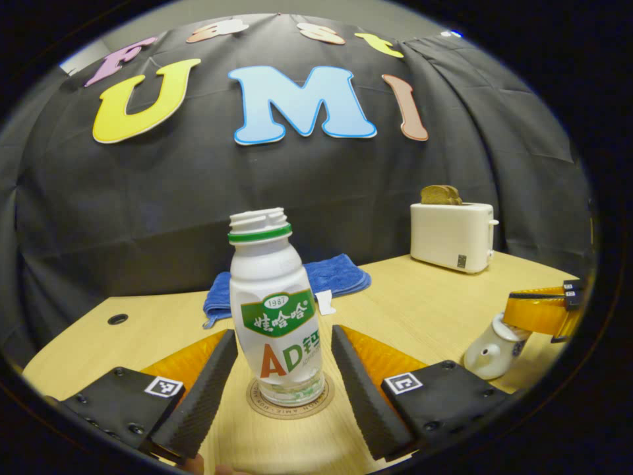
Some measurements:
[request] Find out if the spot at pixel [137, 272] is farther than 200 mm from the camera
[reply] Yes.
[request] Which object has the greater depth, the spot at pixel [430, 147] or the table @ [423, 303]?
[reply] The spot at pixel [430, 147].
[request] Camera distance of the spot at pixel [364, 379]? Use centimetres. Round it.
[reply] About 8 cm.
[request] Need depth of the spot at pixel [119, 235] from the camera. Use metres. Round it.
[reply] About 0.34 m.
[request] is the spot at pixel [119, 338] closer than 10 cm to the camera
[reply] No.
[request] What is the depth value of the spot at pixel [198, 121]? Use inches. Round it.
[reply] About 14 in.
